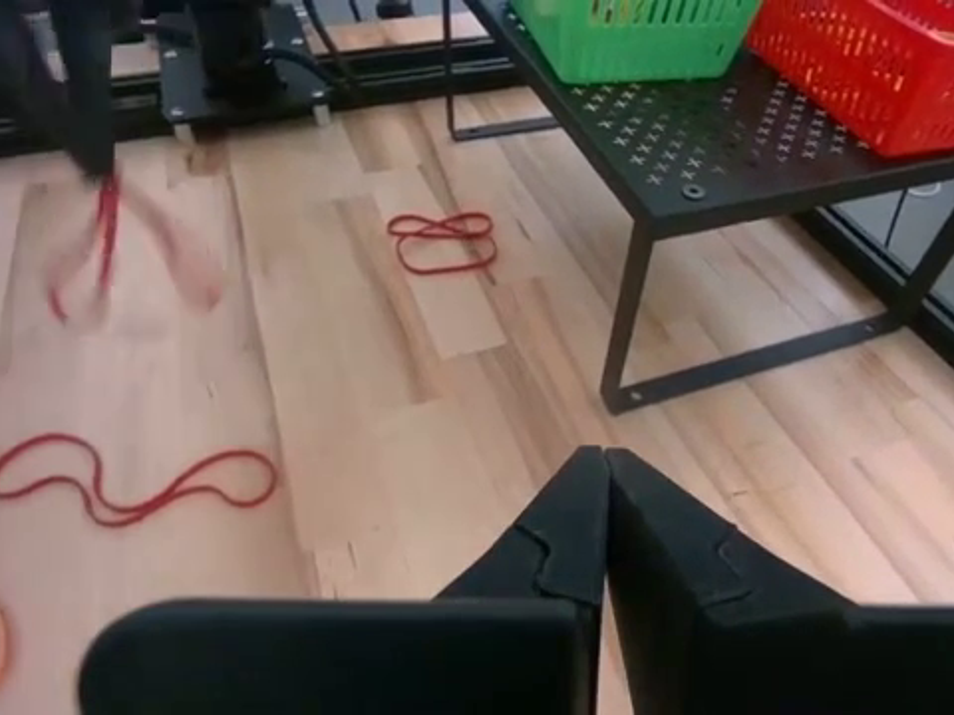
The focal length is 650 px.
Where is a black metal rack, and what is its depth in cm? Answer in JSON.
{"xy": [718, 151], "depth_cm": 28.6}
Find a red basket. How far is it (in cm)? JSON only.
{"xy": [939, 72], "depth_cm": 24.7}
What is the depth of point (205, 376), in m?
0.355
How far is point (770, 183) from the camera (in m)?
0.272
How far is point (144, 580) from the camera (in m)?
0.279
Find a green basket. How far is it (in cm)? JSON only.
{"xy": [611, 40], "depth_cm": 29.8}
